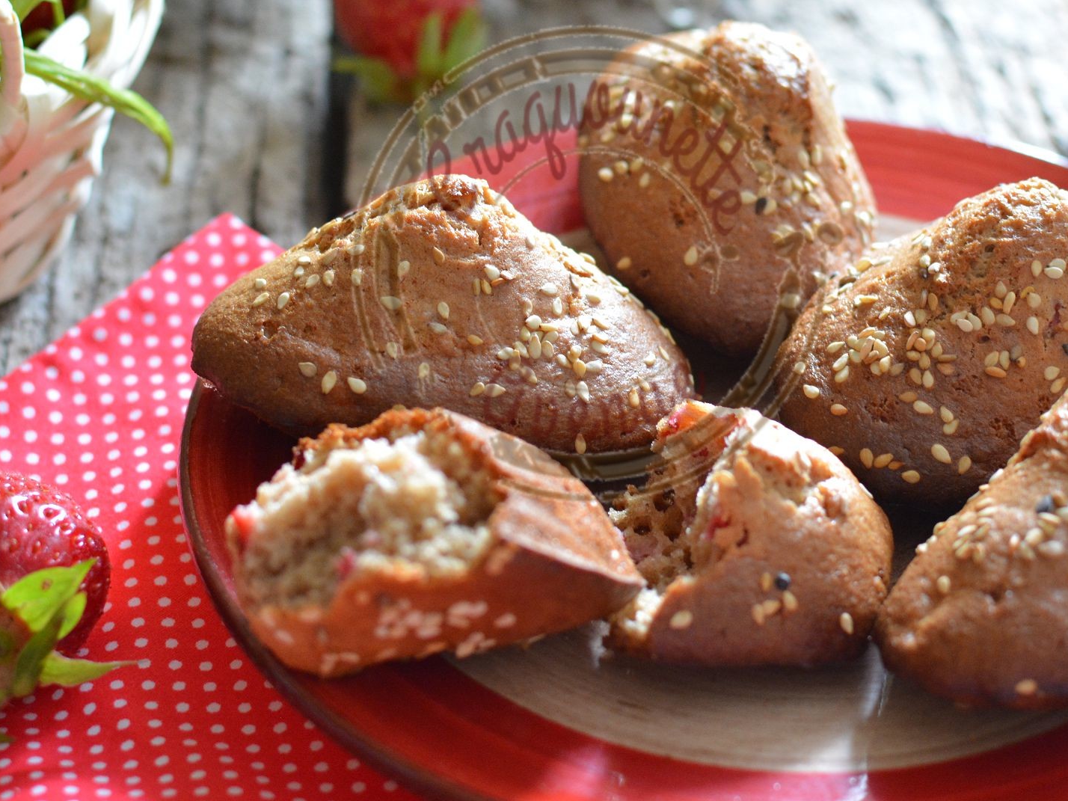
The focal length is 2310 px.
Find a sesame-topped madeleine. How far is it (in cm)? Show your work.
Pixel: (444, 326)
Opposite edges: (207, 308), (681, 354)
Span in the image = √((681 - 207)² + (354 - 308)²) = 476 px
Actual span ≈ 6.9 cm
Depth = focal length × actual span / span in the image = 2310 × 6.9 / 476 = 33.5 cm
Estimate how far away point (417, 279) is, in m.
0.333
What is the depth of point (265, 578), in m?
0.296
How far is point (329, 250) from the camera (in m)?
0.339
